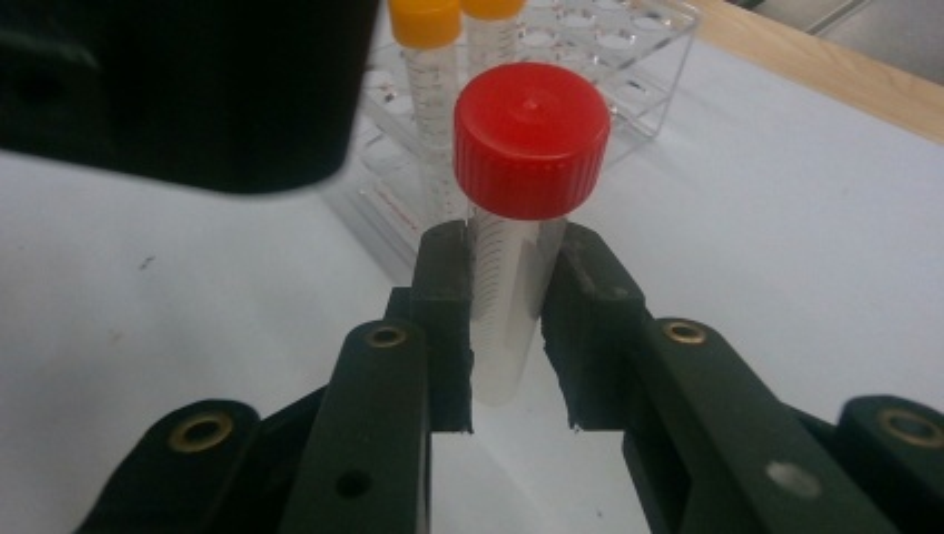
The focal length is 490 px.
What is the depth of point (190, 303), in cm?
22.3
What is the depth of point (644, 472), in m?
0.073
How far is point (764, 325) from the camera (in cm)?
20.8
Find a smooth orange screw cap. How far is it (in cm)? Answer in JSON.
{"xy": [437, 30], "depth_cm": 13.7}
